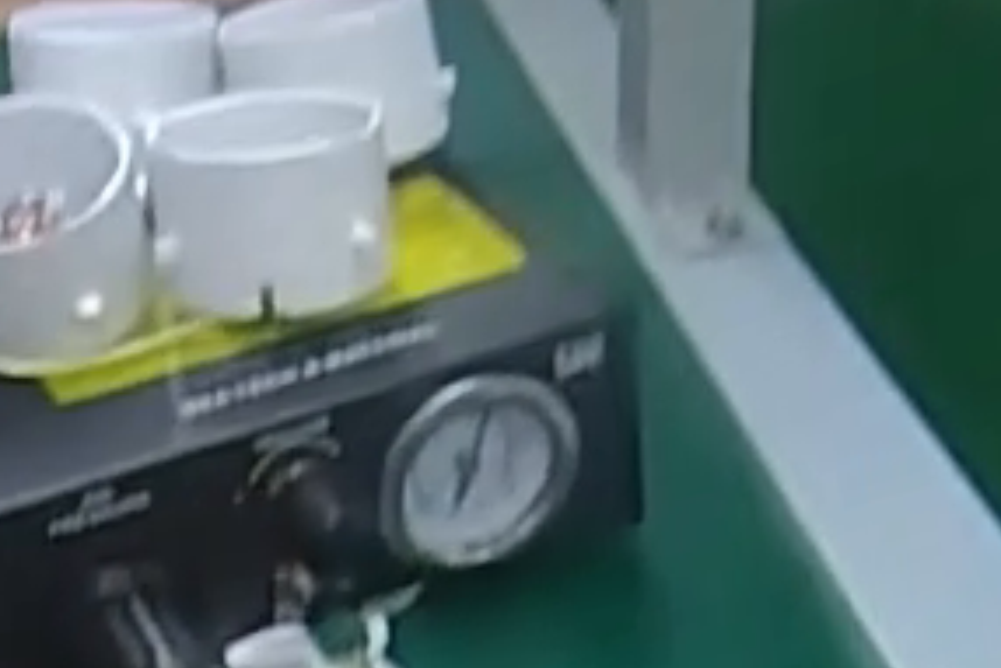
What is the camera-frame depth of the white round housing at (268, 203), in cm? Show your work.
Edge pixels: (148, 197), (389, 197)
True size parallel to the image plane ≈ 5.2 cm
Apparent size = 389 - 148 = 241 px
Focal length ≈ 2050 px
Depth = focal length · true size / apparent size = 2050 · 5.2 / 241 = 44.2 cm
